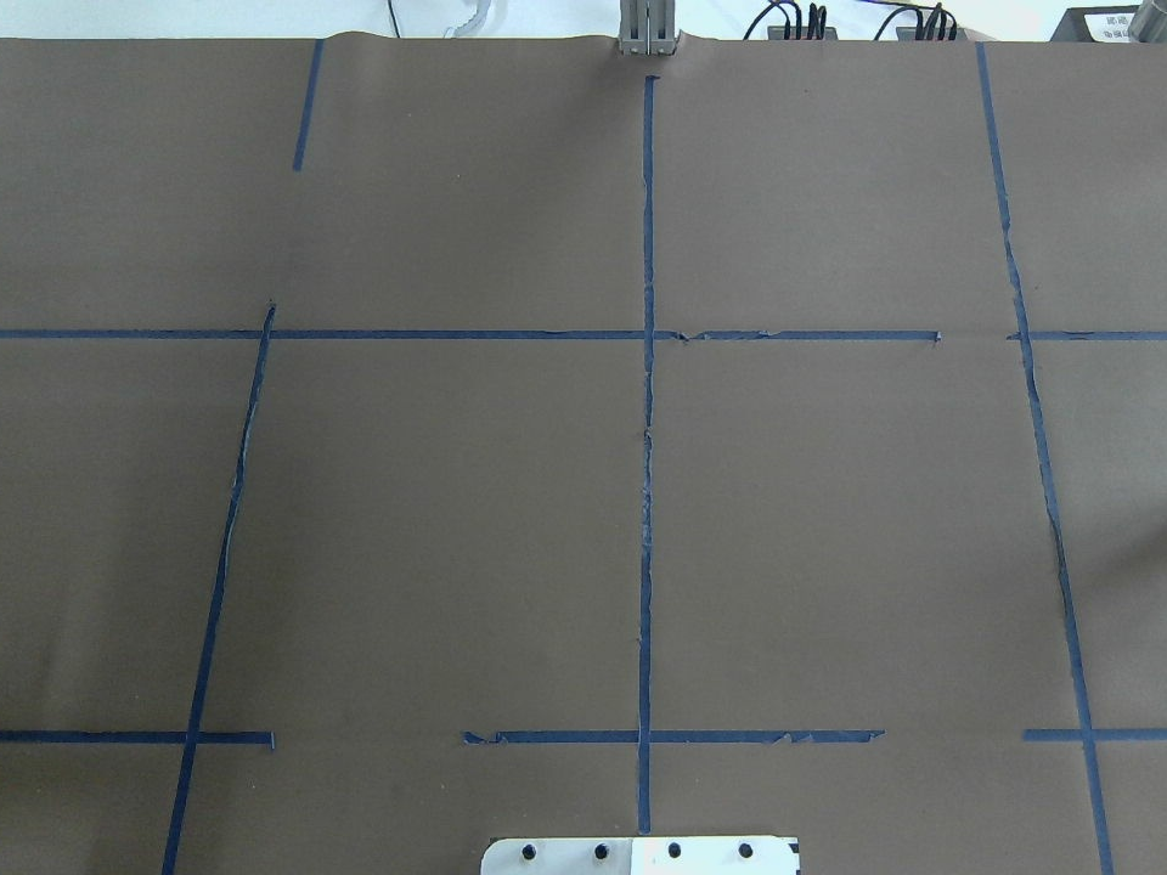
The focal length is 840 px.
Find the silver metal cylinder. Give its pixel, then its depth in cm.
(1156, 22), 107.7 cm
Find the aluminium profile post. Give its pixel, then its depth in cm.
(646, 28), 99.3 cm
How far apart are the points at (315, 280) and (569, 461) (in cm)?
35.1
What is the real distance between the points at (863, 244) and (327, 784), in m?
0.758
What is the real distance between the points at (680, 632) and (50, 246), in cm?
81.0
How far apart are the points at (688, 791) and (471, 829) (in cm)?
19.1
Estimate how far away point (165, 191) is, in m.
0.953
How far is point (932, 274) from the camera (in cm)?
92.8
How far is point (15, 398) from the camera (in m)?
0.861
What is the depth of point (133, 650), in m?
0.777
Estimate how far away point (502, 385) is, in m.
0.877
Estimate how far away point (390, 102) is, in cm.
99.6
